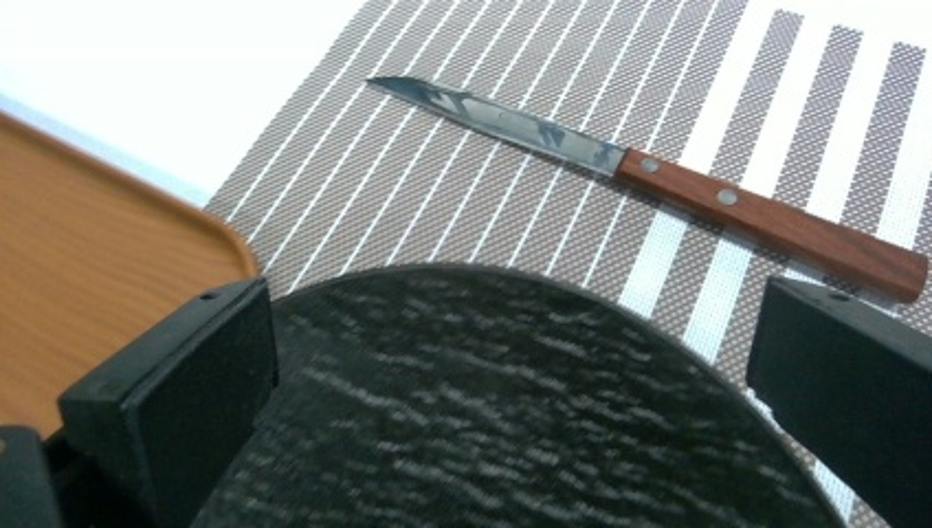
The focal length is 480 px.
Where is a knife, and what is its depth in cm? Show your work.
Pixel: (660, 183)
Edges: (376, 77), (922, 285)
Span in the image = √((922 - 376)² + (285 - 77)²) = 584 px
Real span ≈ 20.1 cm
Distance from the camera = focal length · real span / span in the image = 480 · 20.1 / 584 = 16.5 cm
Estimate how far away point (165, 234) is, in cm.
17.3
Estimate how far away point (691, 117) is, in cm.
18.0
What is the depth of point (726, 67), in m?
0.188
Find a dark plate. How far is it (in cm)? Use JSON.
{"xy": [517, 405], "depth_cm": 13.0}
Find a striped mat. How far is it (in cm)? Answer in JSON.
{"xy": [440, 188], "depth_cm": 17.6}
